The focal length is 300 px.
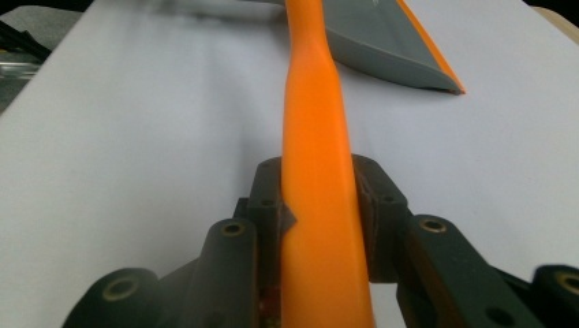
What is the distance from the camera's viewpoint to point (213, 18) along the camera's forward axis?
0.880ft

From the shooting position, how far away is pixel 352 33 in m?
0.276

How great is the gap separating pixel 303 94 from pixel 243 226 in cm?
5.0

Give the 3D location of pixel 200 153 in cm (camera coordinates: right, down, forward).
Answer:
(-5.1, -0.5, 16.9)

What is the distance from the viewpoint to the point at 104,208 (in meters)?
0.141

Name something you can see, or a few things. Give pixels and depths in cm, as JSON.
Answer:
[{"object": "handle", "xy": [316, 171], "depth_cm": 8.5}]

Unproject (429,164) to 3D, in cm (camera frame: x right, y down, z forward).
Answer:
(8.8, 0.1, 18.5)

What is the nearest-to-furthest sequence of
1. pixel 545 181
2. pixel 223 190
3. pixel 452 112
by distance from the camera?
pixel 223 190 → pixel 545 181 → pixel 452 112

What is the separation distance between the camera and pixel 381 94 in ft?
0.736

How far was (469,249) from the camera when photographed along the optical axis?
6.0 cm

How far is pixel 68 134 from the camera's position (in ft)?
0.547

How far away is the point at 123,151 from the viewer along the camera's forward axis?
16.3 cm

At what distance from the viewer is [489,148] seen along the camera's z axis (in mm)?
201

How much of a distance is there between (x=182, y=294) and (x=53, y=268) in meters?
0.098

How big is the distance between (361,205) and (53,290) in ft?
0.409

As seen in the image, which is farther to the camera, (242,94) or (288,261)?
(242,94)

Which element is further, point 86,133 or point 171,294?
point 86,133

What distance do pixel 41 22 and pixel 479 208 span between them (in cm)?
191.6
